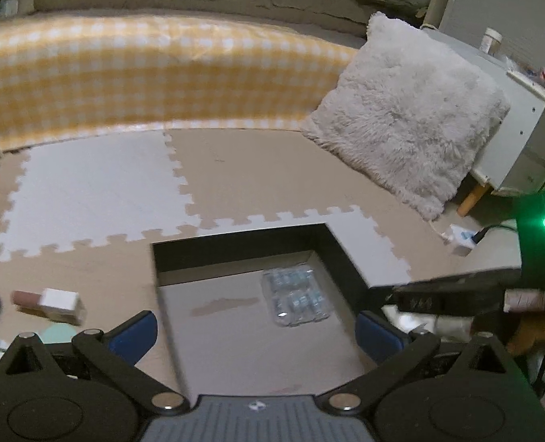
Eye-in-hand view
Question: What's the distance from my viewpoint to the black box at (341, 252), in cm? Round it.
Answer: approximately 32 cm

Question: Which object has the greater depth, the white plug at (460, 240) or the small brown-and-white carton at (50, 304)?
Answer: the white plug

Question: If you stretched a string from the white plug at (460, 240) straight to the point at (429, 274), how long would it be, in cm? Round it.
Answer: approximately 14 cm

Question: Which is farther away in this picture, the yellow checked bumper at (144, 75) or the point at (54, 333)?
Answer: the yellow checked bumper at (144, 75)

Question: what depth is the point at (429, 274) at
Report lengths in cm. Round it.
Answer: approximately 44 cm

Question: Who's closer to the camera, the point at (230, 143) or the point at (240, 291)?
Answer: the point at (240, 291)

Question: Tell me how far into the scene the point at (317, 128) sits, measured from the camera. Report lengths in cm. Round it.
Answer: approximately 66 cm

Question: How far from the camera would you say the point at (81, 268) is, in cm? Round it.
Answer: approximately 29 cm

